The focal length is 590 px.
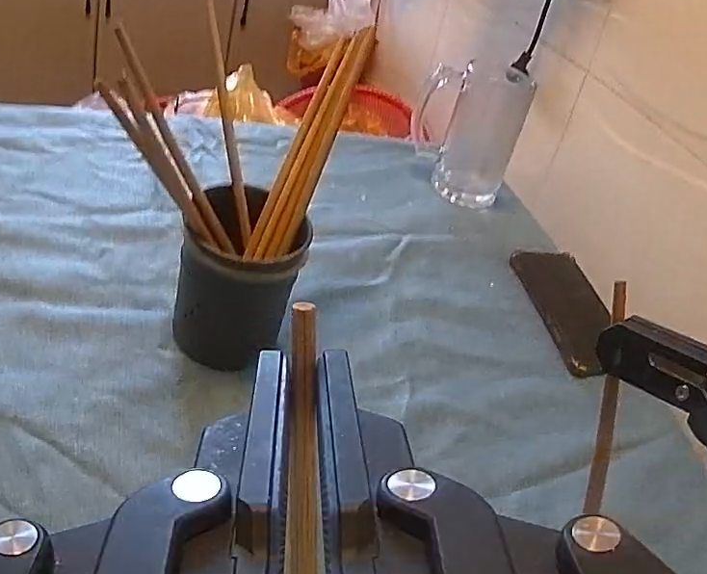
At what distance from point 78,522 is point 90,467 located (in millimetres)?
37

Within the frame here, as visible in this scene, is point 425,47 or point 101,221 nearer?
point 101,221

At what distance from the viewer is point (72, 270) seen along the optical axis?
0.418 metres

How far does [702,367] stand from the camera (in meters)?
0.174

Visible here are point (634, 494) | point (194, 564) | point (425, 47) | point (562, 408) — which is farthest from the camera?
point (425, 47)

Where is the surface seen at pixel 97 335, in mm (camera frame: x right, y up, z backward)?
(-174, -37, -381)

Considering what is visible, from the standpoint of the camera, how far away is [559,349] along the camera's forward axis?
0.500 meters

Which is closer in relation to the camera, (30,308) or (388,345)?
(30,308)

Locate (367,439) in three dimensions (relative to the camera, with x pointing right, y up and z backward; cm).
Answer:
(0.3, -2.6, -10.0)

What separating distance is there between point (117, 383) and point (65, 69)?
1367mm

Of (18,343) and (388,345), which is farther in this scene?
(388,345)

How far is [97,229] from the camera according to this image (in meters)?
0.463

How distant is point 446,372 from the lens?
0.447 m

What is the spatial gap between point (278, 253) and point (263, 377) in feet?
0.875

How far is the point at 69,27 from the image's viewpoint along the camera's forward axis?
131.4 cm

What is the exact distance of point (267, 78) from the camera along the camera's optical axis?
1.574 m

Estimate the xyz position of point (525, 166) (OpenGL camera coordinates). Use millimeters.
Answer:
(263, 178, -862)

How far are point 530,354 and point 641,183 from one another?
31.0 centimetres

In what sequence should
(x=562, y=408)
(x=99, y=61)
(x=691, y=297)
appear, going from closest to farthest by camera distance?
(x=562, y=408), (x=691, y=297), (x=99, y=61)

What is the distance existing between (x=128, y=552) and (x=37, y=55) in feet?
5.371

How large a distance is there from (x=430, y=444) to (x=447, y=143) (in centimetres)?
37.1

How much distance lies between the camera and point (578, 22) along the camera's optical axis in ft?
2.363

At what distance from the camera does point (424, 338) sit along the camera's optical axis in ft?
1.544
